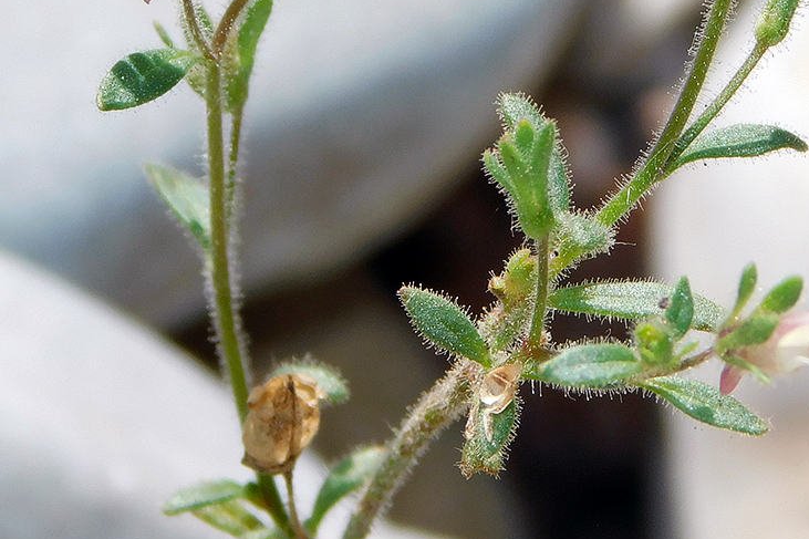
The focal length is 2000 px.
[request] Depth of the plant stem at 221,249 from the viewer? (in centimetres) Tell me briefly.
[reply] Roughly 9.7 centimeters from the viewpoint.
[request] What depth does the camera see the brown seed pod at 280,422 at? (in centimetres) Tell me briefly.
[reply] Roughly 9.6 centimeters.
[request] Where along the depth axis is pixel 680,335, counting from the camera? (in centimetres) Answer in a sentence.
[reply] Its depth is about 8.4 centimeters.
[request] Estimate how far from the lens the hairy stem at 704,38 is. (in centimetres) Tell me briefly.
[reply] Roughly 8.8 centimeters.
